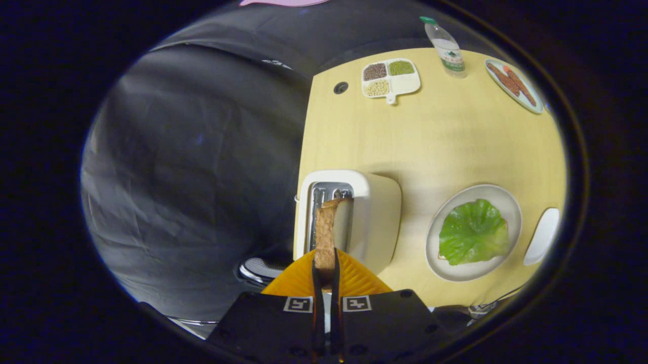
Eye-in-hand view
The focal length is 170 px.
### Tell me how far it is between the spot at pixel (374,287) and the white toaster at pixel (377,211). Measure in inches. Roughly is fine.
6 inches

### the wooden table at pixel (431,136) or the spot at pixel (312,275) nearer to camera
the spot at pixel (312,275)

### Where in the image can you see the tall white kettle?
I can't answer that: there isn't a tall white kettle in the photo.

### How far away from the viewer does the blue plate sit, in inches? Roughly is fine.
I can't answer that: there isn't a blue plate in the photo.

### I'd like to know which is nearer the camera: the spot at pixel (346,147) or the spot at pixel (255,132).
the spot at pixel (346,147)

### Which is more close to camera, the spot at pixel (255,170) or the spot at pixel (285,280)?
the spot at pixel (285,280)

